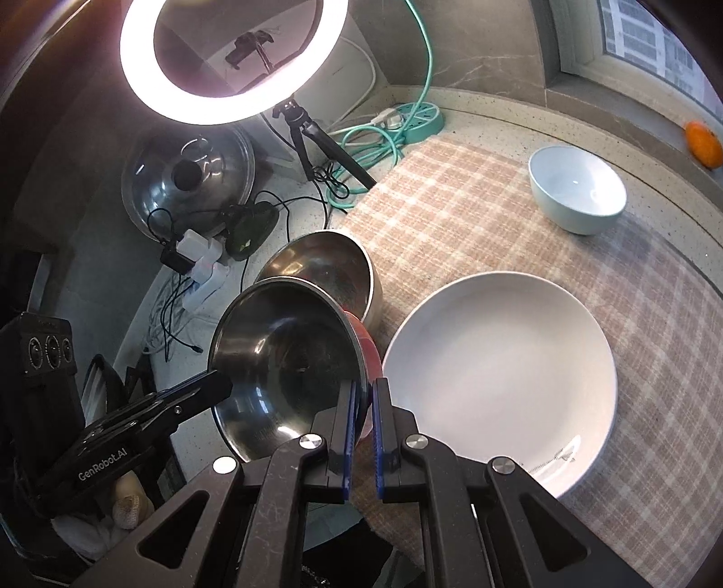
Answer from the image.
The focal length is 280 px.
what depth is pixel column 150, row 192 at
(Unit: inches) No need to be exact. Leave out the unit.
17
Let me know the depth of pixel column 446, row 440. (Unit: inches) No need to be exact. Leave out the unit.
8
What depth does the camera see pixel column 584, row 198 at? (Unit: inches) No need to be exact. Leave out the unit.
8
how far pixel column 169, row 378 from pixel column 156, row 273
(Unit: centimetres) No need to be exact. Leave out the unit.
31
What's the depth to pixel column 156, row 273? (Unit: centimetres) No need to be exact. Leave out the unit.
60
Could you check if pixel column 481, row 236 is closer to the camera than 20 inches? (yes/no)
yes
